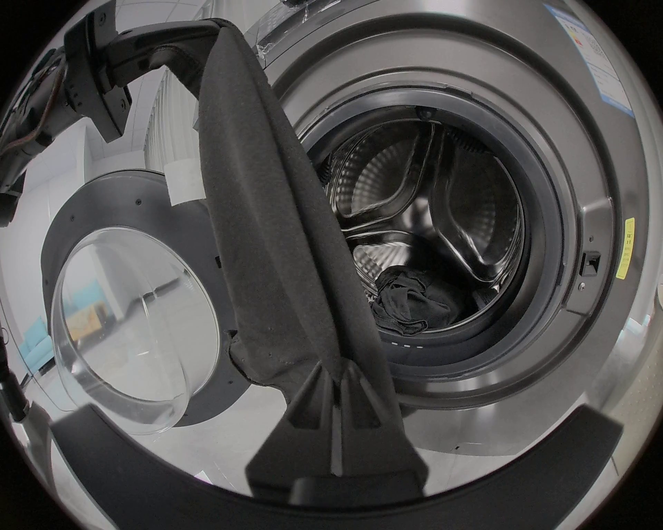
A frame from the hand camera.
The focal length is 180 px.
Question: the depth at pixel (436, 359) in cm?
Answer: 19.5 centimetres

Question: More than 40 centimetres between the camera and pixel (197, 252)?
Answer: no

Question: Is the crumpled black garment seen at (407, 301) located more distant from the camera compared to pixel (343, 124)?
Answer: yes

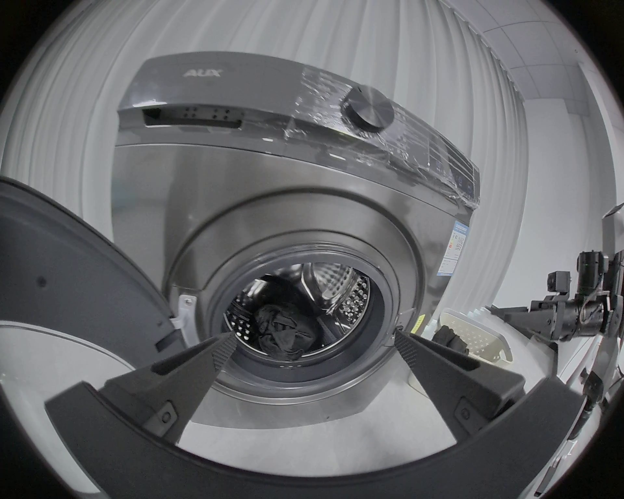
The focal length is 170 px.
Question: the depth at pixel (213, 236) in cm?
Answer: 17.6 centimetres

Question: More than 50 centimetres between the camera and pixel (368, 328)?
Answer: no

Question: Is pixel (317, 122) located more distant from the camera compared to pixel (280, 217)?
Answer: no

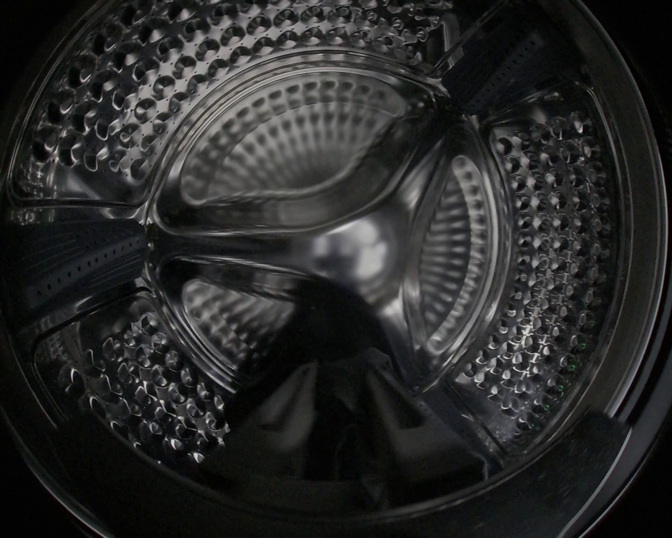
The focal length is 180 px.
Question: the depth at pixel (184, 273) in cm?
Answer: 18.8 centimetres

